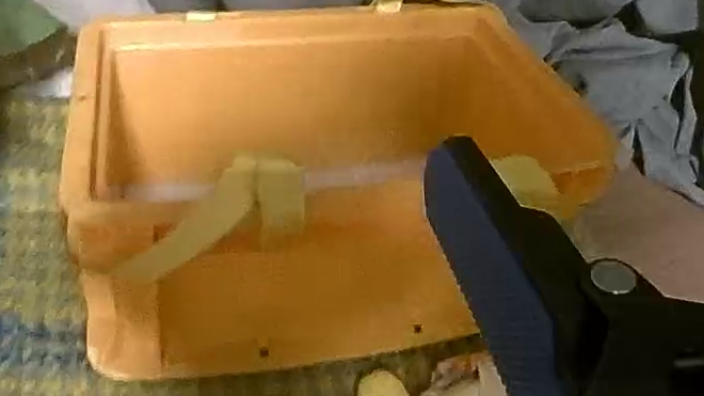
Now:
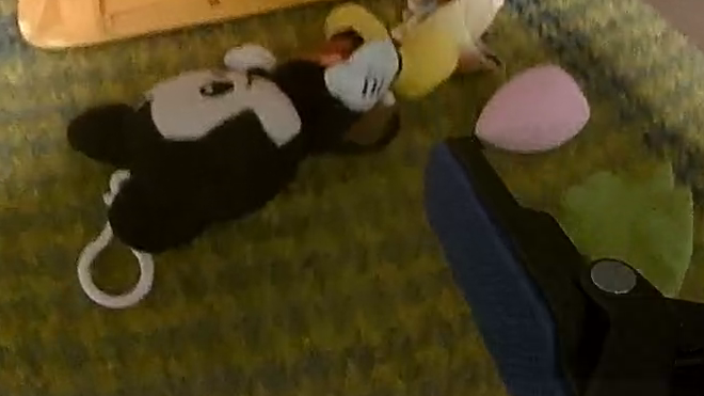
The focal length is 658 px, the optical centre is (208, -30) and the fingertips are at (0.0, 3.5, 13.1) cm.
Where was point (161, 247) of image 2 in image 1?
out of view
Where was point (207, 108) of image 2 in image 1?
out of view
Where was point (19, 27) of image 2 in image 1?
[87, 347]
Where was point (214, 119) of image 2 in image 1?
out of view
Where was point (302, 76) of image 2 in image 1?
out of view
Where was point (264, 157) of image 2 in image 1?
out of view
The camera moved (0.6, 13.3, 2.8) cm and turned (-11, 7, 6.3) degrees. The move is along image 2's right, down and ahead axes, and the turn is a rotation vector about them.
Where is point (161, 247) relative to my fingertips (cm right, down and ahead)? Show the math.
Same point in image 1: out of view, so can't triangulate
Depth by eye ≈ 19.5 cm
Right of the camera ≈ -1.5 cm
Down from the camera ≈ 8.8 cm
Offset = (right, down, depth) - fingertips = (-1.5, 8.8, 19.5) - (0.0, 3.5, 13.1) = (-1.5, 5.3, 6.4) cm
If I closed now, would that point be between the fingertips? no
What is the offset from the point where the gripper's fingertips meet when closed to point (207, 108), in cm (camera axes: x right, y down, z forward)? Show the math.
Same point in image 1: out of view, so can't triangulate
Depth by eye ≈ 22.8 cm
Right of the camera = (x - centre x) · depth / focal length = (207 - 208) · 22.8 / 658 = 0.0 cm
Down from the camera = (y - centre y) · depth / focal length = (108 - (-30)) · 22.8 / 658 = 4.8 cm
Offset = (right, down, depth) - fingertips = (0.0, 4.8, 22.8) - (0.0, 3.5, 13.1) = (0.0, 1.3, 9.7) cm
If I closed now, would that point be between the fingertips? no
